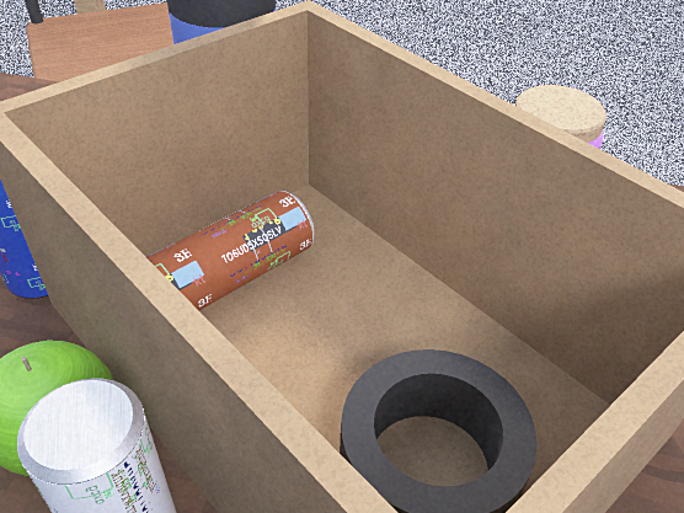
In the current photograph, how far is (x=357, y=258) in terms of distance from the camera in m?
0.56

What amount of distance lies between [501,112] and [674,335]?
170mm

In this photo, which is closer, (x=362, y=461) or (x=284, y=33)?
(x=362, y=461)

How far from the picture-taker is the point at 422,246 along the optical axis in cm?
54.1

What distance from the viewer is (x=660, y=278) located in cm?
38.3

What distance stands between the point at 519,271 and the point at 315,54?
234 millimetres

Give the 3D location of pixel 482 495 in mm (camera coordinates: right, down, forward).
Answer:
(76, 129, 358)

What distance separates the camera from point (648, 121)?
2265 millimetres

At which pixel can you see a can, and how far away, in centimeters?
[101,475], 27.7 centimeters

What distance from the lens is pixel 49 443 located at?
0.28 m

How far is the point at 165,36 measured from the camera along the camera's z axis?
1.60 metres

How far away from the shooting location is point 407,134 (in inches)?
19.42

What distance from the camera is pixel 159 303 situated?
29.3cm

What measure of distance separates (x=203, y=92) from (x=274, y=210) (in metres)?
0.10

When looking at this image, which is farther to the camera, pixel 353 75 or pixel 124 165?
pixel 353 75

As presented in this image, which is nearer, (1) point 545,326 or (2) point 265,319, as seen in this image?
(1) point 545,326

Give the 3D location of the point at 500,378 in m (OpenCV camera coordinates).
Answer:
(0.099, 0.076, 0.415)

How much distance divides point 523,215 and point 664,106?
2208 mm
